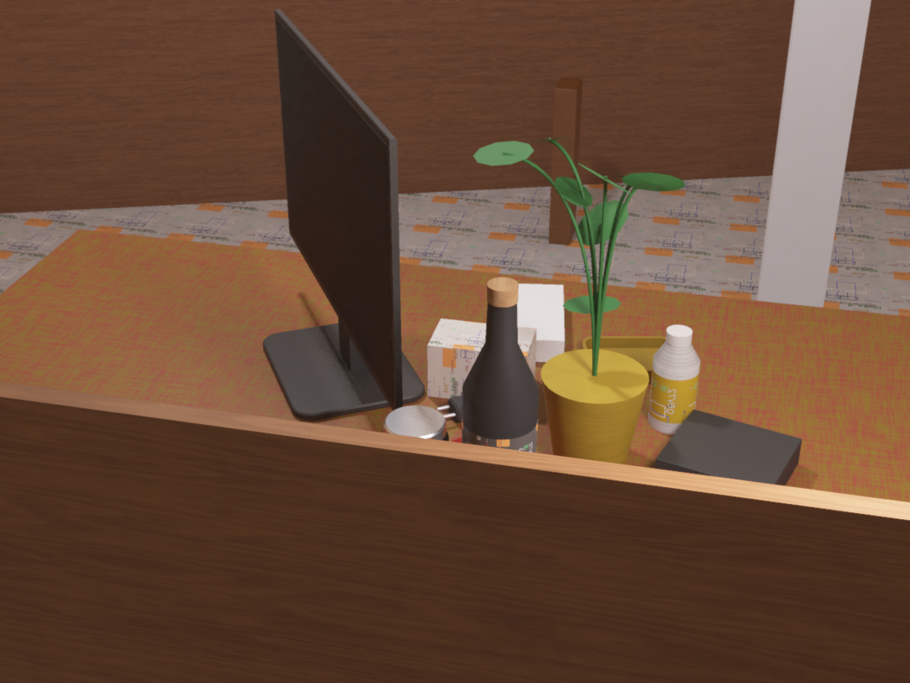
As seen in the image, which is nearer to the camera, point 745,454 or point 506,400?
point 506,400

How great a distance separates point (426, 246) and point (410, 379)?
2.501m

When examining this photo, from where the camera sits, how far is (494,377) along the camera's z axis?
4.099 ft

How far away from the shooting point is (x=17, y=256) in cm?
405.1

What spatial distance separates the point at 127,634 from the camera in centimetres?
106.9

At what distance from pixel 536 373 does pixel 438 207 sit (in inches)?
108.85

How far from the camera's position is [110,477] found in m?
0.991

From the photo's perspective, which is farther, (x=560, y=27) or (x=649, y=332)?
(x=560, y=27)

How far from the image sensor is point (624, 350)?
172.4 centimetres

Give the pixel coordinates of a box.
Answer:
(730,450)

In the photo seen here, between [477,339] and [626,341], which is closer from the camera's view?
[477,339]

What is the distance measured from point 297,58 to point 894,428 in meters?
0.859

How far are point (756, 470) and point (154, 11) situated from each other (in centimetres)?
318.3

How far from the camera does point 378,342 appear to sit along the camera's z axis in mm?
1449

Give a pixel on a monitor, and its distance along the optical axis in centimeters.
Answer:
(340, 242), 155.3 centimeters

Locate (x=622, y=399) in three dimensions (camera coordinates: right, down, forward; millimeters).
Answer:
(182, 63, 1413)

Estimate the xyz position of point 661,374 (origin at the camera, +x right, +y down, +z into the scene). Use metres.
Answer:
(0.243, 0.039, 1.522)

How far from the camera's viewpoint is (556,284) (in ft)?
5.993

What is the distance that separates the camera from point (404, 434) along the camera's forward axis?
1.303 m
